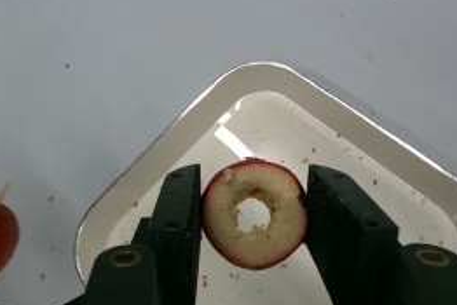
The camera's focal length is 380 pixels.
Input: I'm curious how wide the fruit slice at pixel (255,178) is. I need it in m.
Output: 0.023 m
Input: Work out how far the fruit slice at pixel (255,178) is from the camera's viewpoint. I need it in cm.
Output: 8.5 cm
